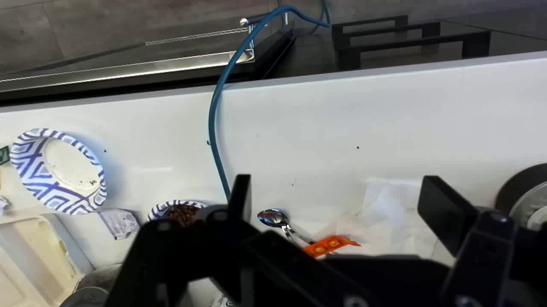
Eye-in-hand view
range to the surface at (530,222) = 40.0 centimetres.
closest to lens, the surface at (393,89) or the surface at (62,41) = The surface at (393,89).
the surface at (116,35) depth value = 132.0 centimetres.
the surface at (115,159) depth = 50.5 centimetres.
